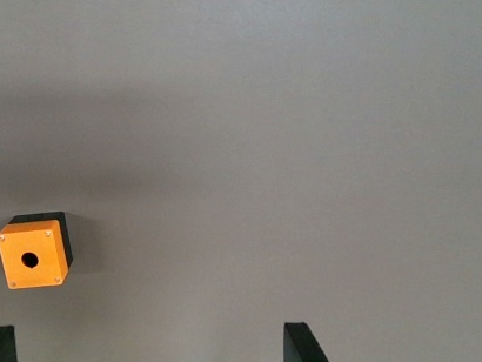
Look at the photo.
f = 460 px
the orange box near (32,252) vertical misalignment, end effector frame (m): 0.096 down
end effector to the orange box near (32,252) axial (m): 0.399
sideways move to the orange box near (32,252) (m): 0.171 left
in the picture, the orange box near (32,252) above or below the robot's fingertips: above
